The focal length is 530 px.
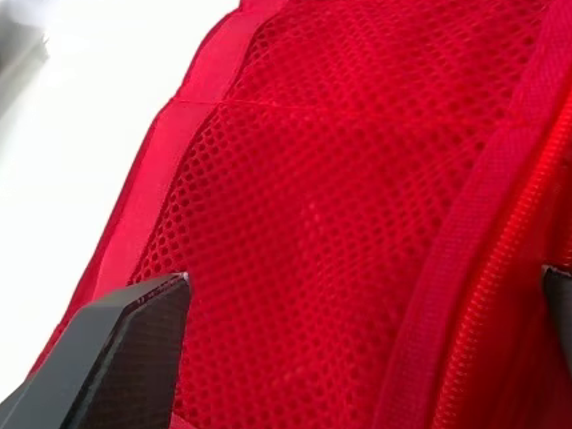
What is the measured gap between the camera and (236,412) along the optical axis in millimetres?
109

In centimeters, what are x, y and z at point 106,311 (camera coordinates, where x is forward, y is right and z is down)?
(7.7, -2.6, 1.4)

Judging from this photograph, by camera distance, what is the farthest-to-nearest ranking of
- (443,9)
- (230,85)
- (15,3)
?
(15,3), (230,85), (443,9)

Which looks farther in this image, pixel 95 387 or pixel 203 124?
pixel 203 124

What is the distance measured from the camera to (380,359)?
0.092 meters

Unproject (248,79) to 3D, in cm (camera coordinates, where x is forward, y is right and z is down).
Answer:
(16.0, -1.1, -4.1)

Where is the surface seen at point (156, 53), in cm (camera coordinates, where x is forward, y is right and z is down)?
(21.8, -5.2, -6.5)

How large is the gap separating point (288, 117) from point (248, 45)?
43 mm

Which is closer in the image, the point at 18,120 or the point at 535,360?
the point at 535,360

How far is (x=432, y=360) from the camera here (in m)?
0.085

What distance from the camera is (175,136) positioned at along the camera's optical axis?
16.2 cm

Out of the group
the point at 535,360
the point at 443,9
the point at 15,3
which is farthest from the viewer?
the point at 15,3

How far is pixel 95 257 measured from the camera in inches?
6.40

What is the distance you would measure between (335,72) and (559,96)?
0.060 metres

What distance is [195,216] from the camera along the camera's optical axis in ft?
0.457

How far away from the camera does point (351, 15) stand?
0.148 m

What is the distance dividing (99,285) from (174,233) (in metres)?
0.031

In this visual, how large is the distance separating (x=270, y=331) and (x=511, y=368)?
0.051 m

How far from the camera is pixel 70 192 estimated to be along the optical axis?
20.2 centimetres

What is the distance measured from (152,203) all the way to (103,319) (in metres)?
0.082

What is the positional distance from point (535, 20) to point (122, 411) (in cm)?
11.0

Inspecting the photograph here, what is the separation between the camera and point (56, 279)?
180 millimetres

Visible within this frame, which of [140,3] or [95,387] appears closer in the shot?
[95,387]
